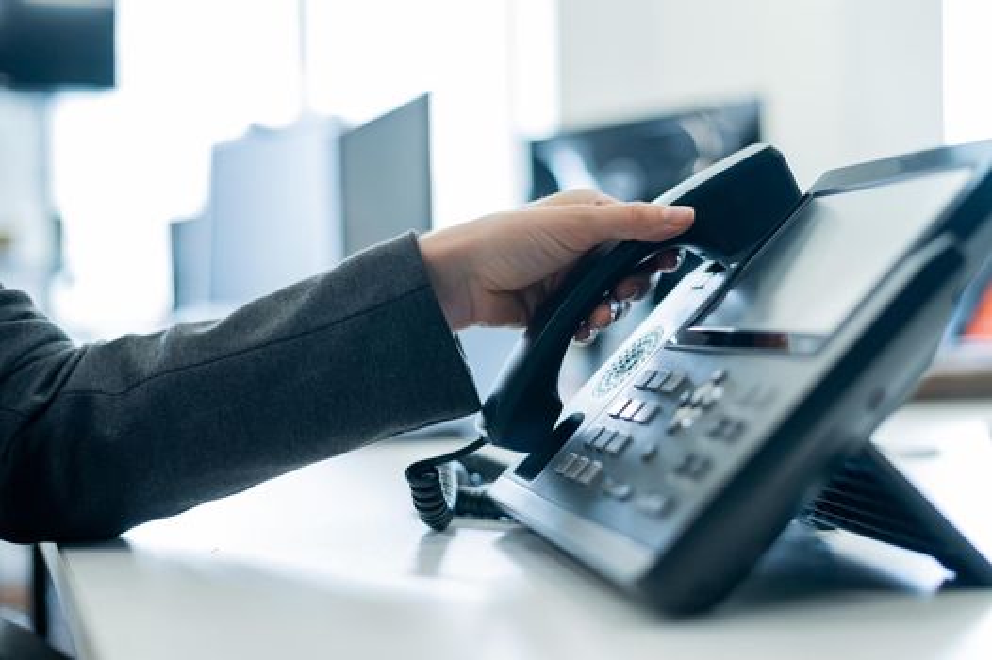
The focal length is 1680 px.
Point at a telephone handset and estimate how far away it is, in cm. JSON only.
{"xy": [555, 323], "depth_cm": 79.4}
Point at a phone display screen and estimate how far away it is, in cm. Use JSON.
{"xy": [826, 263], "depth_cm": 67.9}
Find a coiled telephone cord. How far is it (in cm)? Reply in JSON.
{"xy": [453, 485], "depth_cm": 85.4}
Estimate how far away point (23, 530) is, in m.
0.792
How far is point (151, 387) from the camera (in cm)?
77.8
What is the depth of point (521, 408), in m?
0.785
